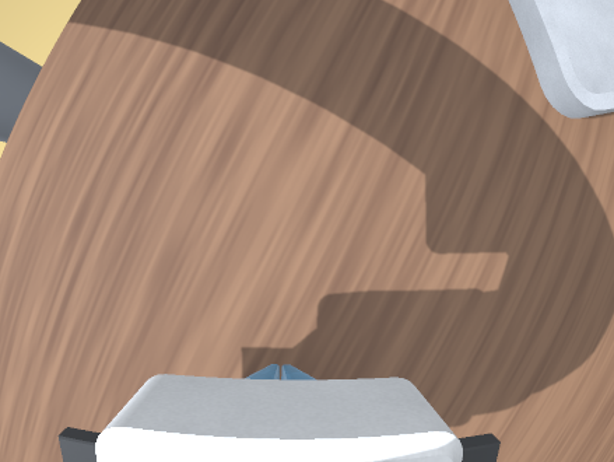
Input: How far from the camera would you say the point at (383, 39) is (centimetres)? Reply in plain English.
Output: The distance between the lens and the point at (383, 39) is 15.1 centimetres.
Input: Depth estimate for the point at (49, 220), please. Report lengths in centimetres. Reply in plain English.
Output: The distance from the camera to the point at (49, 220) is 14.8 centimetres.
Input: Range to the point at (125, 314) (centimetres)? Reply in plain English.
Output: Along the camera's viewing axis, the point at (125, 314) is 15.0 centimetres out.
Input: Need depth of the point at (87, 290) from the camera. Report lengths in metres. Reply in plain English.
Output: Along the camera's viewing axis, the point at (87, 290) is 0.149 metres out.
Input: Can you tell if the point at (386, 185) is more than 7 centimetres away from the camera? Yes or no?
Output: yes
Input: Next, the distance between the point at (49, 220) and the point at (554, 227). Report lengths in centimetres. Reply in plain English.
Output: From the point at (49, 220) to the point at (554, 227) it is 21.7 centimetres.
